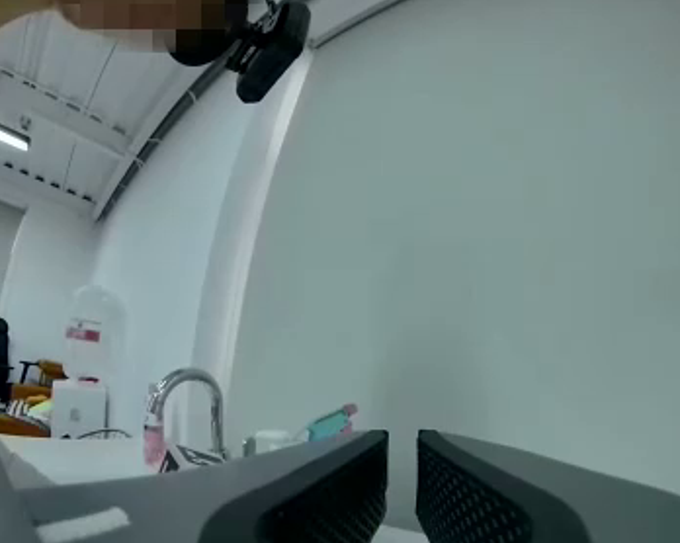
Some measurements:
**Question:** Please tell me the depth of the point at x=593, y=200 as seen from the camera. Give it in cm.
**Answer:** 39.9

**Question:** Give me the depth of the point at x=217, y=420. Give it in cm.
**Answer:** 50.3

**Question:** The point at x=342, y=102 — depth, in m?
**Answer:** 0.967

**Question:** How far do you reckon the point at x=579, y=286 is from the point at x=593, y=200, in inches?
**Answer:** 6.6

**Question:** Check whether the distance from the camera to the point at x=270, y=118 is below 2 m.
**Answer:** yes

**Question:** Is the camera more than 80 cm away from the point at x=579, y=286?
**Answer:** no

